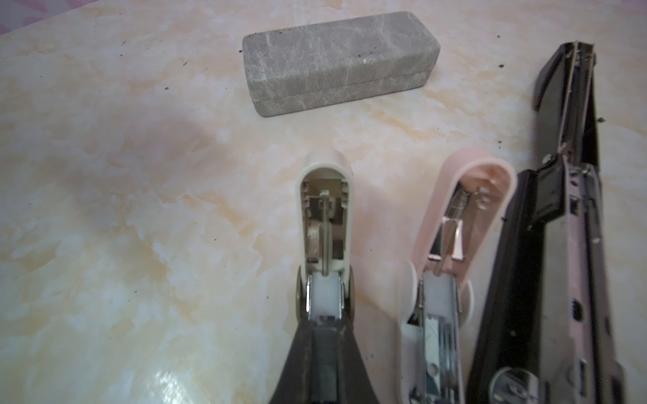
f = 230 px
How much jaw opening does the grey speckled block near (317, 65) require (inches)? A rough figure will do.
Answer:
3
